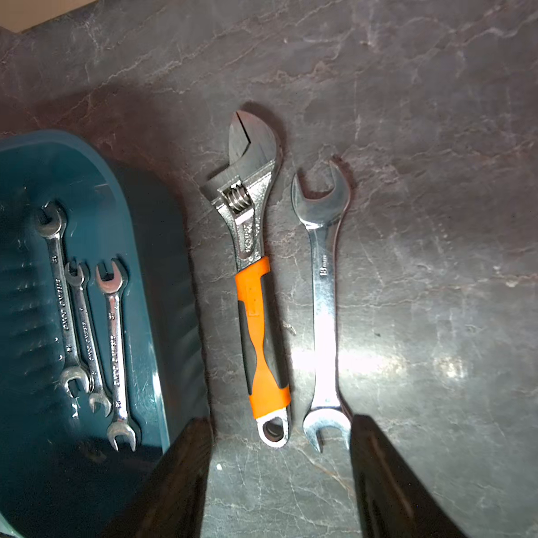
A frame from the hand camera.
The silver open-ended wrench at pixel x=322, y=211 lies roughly 11.8 centimetres from the fingertips.
